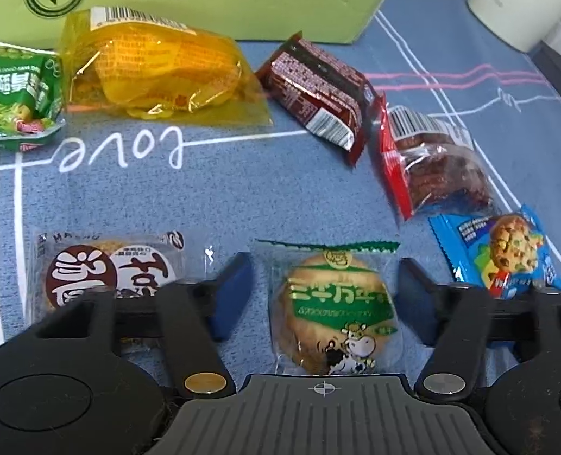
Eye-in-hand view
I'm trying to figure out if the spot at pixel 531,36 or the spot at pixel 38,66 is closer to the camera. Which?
spot at pixel 38,66

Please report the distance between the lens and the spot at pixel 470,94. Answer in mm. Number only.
336

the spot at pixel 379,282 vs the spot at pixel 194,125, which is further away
spot at pixel 194,125

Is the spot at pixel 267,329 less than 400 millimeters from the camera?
yep

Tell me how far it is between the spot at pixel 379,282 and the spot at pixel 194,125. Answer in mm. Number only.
121

